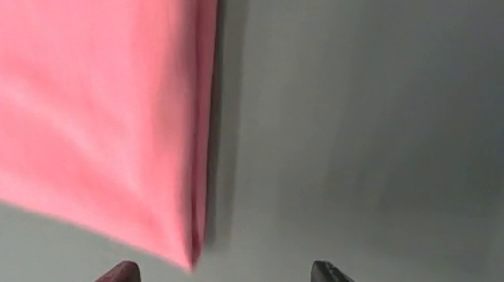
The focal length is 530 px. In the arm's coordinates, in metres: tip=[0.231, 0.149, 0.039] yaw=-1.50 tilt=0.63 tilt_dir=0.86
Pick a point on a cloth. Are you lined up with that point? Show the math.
Cloth: pixel (14, 24)
Spot straight below the gripper: (272, 220)
Offset right in the image: about -0.088 m
Offset up in the image: about 0.059 m
Image right, in the arm's axes = (cos(yaw), sin(yaw)) = (cos(-1.50), sin(-1.50)) = (0.071, -0.997)
Image up, in the arm's axes = (-sin(yaw), cos(yaw)) = (0.997, 0.071)
Move = offset right * image right + offset up * image up = -0.088 * (0.071, -0.997) + 0.059 * (0.997, 0.071) = (0.053, 0.092) m
New position = tip + move = (0.231, 0.149) + (0.053, 0.092) = (0.284, 0.241) m
Length of the move = sqrt(0.053^2 + 0.092^2) = 0.106 m
Lined up (within 0.02 m)? 0.106 >= 0.02, so no
